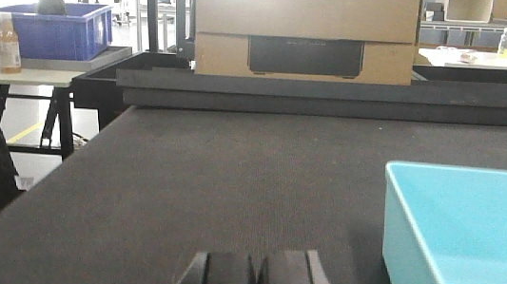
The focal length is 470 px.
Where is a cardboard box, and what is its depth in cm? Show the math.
Position in the image: (289, 26)
Opposite edges: (196, 20), (417, 31)
Span in pixels = sqrt((417 - 196)^2 + (31 - 20)^2) = 221 px
Actual span ≈ 46.6 cm
Distance = focal length * actual span / span in pixels = 470 * 46.6 / 221 = 99.1 cm
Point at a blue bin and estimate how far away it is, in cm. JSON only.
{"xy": [473, 236], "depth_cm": 48.5}
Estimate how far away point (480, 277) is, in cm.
46.2
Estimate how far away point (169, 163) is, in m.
0.723
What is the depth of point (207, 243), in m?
0.509
